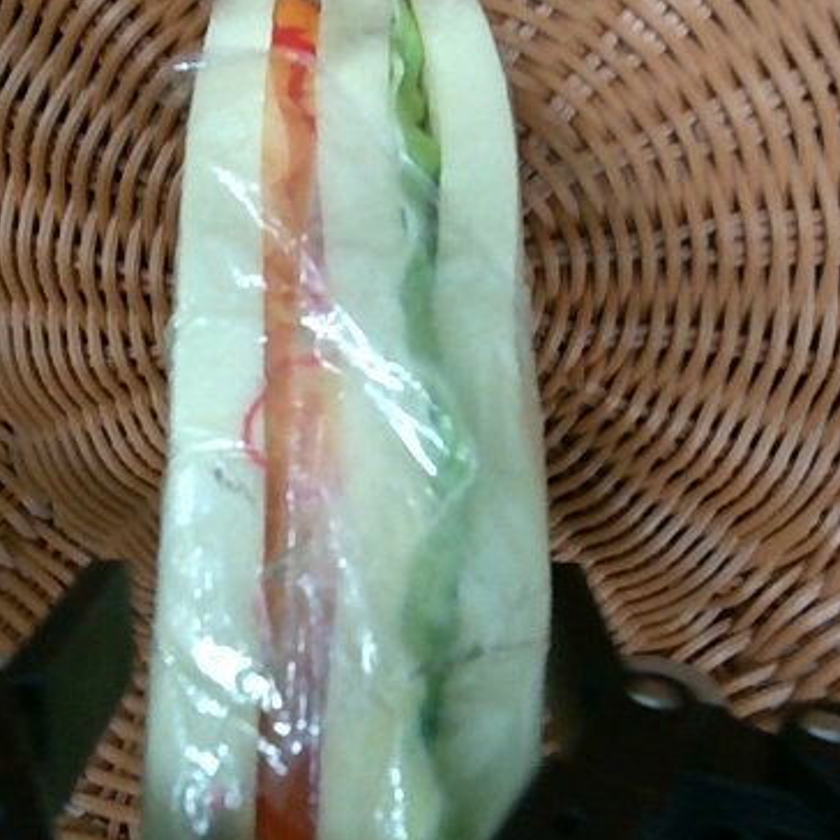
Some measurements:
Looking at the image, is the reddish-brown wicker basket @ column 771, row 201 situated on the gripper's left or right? right
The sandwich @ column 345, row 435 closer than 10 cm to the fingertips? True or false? true
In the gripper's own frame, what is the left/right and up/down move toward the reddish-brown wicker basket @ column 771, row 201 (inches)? right: 3.3 in / up: 2.7 in
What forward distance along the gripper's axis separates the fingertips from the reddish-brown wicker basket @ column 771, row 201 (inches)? about 0.9 in
